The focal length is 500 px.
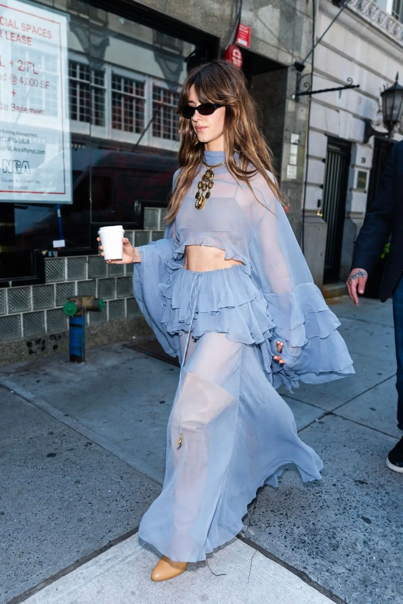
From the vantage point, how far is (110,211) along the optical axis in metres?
5.39

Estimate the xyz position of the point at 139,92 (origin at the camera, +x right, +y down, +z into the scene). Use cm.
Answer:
(-70, -236, 559)

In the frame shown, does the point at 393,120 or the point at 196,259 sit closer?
the point at 196,259

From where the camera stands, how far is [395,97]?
29.7ft

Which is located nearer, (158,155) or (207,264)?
(207,264)

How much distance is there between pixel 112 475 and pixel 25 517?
55 cm

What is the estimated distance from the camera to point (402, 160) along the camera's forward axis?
9.64ft

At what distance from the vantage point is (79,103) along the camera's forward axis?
4941 mm

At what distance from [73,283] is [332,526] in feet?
11.5

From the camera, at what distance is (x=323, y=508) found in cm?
269

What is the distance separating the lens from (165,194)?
19.7 feet

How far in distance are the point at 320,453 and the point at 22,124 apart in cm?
377

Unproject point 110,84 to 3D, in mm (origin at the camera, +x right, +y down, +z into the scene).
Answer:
(-956, -2296, 5242)

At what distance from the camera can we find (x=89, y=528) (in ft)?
7.98

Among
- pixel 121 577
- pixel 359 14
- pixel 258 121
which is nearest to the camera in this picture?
pixel 121 577

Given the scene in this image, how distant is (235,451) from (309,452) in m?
0.48

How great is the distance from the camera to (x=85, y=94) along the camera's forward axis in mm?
4977

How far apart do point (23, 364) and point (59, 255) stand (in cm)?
110

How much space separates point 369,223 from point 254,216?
1.17 metres

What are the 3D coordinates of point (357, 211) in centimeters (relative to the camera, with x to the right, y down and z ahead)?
(309, -179, 983)

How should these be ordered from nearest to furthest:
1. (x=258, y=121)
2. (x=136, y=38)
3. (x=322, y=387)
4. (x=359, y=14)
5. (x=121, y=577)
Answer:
(x=121, y=577)
(x=258, y=121)
(x=322, y=387)
(x=136, y=38)
(x=359, y=14)

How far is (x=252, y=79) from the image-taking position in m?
7.65

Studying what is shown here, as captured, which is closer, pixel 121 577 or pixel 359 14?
pixel 121 577
